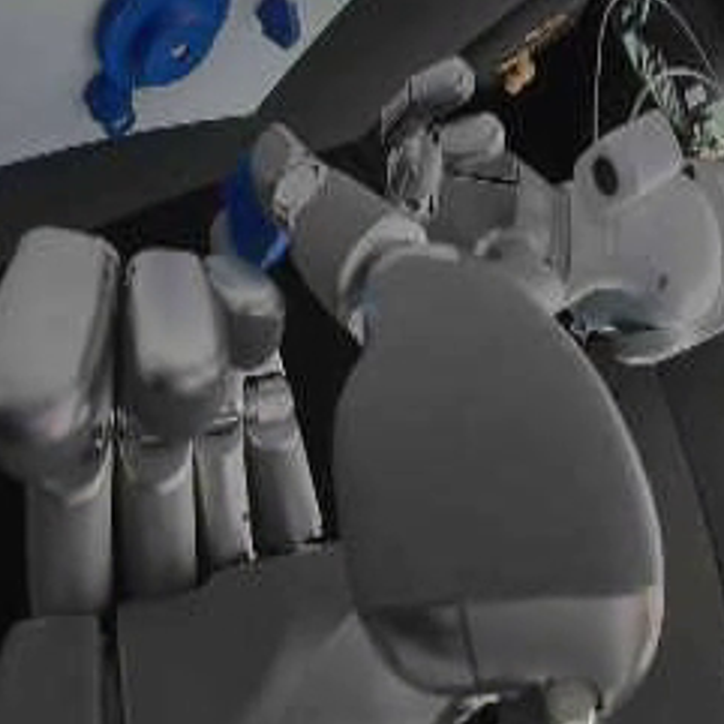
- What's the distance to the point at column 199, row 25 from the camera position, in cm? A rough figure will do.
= 13
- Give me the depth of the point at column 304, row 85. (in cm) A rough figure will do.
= 33
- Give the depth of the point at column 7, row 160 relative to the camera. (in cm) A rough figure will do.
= 13
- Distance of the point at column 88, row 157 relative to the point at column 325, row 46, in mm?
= 198
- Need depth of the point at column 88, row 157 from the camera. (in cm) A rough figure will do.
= 20
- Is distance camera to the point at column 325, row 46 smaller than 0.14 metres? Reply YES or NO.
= NO
